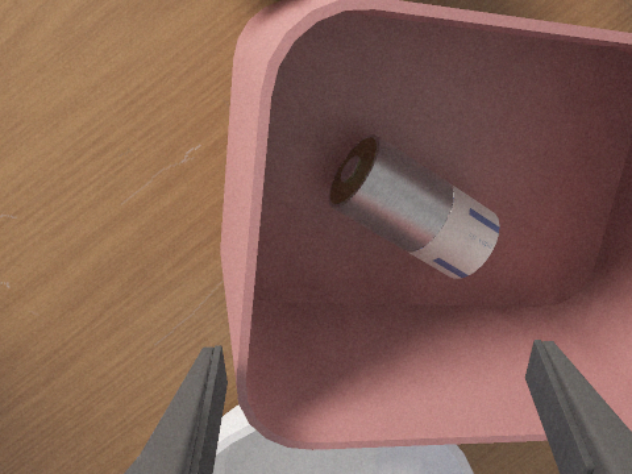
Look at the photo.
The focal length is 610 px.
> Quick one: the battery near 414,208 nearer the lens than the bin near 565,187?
yes
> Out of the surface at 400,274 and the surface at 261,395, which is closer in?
the surface at 261,395
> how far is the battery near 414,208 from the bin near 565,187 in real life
72 mm
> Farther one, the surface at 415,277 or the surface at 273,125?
the surface at 415,277
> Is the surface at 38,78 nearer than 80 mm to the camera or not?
no
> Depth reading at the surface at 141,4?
174 mm
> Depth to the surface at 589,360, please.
198 mm
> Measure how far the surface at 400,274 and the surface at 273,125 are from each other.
71 mm
